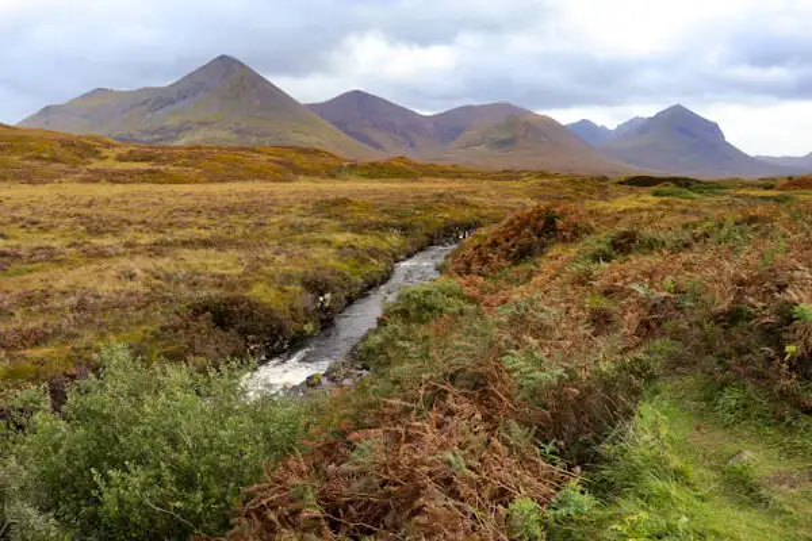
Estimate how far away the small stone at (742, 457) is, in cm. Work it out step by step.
Opposite edges: (727, 461), (753, 455)
Physical size ≈ 28.5 cm
Size in pixels = √((753 − 727)² + (461 − 455)²) = 27 px
Focal length ≈ 520 px
Depth = focal length × physical size / size in pixels = 520 × 28.5 / 27 = 548.9 cm
